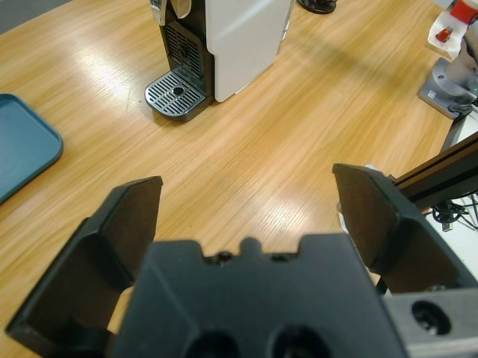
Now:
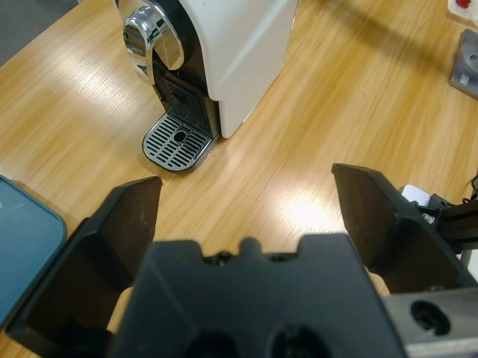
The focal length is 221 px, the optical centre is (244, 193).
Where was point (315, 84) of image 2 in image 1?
[302, 77]
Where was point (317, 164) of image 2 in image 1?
[293, 137]
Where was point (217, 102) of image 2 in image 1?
[214, 57]
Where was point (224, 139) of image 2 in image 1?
[216, 103]
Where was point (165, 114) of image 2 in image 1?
[169, 72]
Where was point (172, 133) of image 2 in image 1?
[172, 87]
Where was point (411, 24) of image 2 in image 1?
[393, 47]
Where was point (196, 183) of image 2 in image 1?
[186, 133]
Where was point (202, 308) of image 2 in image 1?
on the gripper
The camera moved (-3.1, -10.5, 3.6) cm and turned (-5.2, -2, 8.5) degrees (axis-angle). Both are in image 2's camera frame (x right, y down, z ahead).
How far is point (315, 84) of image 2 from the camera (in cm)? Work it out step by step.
Same point in image 1: (302, 77)
Lens distortion: small
With the camera's turn undone = (302, 77) rotated by (5.2, 2, -8.5) degrees = (293, 40)
Parallax in y = 40 - 84 = -44 px
Pixels from centre = 40 - 193 = -153 px
Depth = (focal length * move down - pixels from centre * move ahead) / parallax = (221 * (-10.5) - (-153) * 3.6) / (-44) = (-2320.5 - (-550.8)) / (-44) = -1769.7 / (-44) = 40.2 cm
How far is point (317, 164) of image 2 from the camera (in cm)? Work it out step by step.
Same point in image 1: (293, 137)
Lens distortion: small
With the camera's turn undone = (293, 137) rotated by (5.2, 2, -8.5) degrees = (292, 107)
Parallax in y = 107 - 164 = -57 px
Pixels from centre = 107 - 193 = -86 px
Depth = (focal length * move down - pixels from centre * move ahead) / parallax = (221 * (-10.5) - (-86) * 3.6) / (-57) = (-2320.5 - (-309.6)) / (-57) = -2010.9 / (-57) = 35.3 cm
